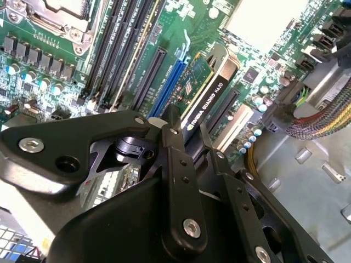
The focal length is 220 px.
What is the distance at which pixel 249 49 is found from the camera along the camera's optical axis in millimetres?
199

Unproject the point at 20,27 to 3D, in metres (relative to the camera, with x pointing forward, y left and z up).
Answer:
(0.187, 0.134, 0.091)

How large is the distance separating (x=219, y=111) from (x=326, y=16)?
0.123 m

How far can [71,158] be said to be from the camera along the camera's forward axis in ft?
0.225

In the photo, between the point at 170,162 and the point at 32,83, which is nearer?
the point at 170,162

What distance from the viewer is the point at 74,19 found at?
0.590 ft

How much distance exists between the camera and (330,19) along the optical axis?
18.7cm

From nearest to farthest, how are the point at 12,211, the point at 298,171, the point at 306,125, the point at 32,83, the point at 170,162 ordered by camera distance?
the point at 12,211
the point at 170,162
the point at 306,125
the point at 298,171
the point at 32,83

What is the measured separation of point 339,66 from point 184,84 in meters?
0.137

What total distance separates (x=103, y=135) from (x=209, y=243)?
0.056m

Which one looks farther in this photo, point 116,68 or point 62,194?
point 116,68

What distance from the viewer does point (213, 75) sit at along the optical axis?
0.127 meters

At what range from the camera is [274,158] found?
0.217 meters

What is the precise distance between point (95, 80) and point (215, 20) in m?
0.123

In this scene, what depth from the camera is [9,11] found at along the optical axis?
7.10 inches

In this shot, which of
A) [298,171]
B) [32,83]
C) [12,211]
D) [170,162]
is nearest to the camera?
[12,211]

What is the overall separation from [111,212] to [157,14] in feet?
0.567

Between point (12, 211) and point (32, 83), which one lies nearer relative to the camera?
point (12, 211)

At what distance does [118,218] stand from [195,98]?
0.304ft

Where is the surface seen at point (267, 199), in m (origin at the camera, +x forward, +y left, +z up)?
(0.105, -0.045, -0.033)

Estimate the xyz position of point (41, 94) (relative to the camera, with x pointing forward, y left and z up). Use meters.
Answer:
(0.217, 0.134, 0.037)

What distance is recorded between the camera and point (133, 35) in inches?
7.51

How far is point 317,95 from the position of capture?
0.647 feet
